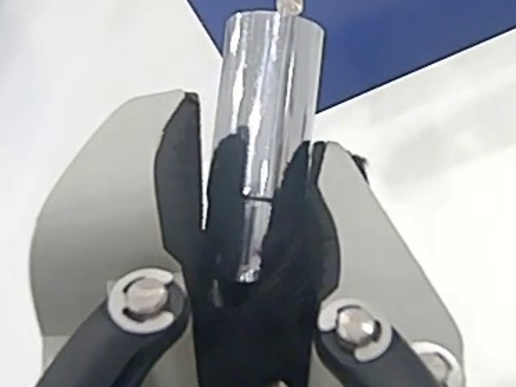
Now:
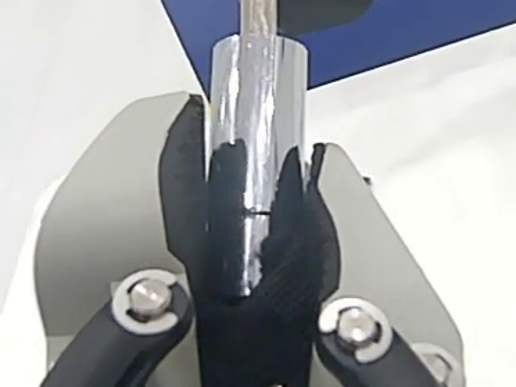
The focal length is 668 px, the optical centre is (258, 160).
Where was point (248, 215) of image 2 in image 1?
moved
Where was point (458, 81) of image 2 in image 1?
[500, 74]
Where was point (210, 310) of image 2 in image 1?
moved
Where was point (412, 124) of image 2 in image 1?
[455, 122]
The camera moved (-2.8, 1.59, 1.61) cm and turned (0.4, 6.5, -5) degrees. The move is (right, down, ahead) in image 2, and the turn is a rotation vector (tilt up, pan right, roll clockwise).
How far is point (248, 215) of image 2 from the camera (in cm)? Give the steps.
In image 1: it moved, so can't triangulate
Estimated depth ~ 11.5 cm
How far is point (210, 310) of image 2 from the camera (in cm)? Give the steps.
In image 1: it moved, so can't triangulate
Estimated depth ~ 11.0 cm
